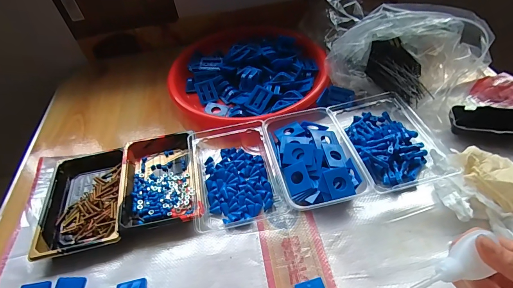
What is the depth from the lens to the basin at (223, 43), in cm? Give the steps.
Opposite edges: (167, 88), (326, 62)
True span across the view ≈ 31.2 cm
Span in the image = √((326 − 167)² + (88 − 62)²) = 161 px
Focal length ≈ 300 px
Distance = focal length × true span / span in the image = 300 × 31.2 / 161 = 58.1 cm
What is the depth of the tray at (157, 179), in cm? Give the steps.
Opposite edges: (157, 137), (157, 223)
True span across the view ≈ 12.5 cm
Span in the image = 223 − 137 = 86 px
Distance = focal length × true span / span in the image = 300 × 12.5 / 86 = 43.6 cm
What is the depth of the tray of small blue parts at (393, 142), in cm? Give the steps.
Opposite edges: (328, 108), (459, 172)
True span across the view ≈ 21.9 cm
Span in the image = √((459 − 328)² + (172 − 108)²) = 146 px
Distance = focal length × true span / span in the image = 300 × 21.9 / 146 = 45.0 cm
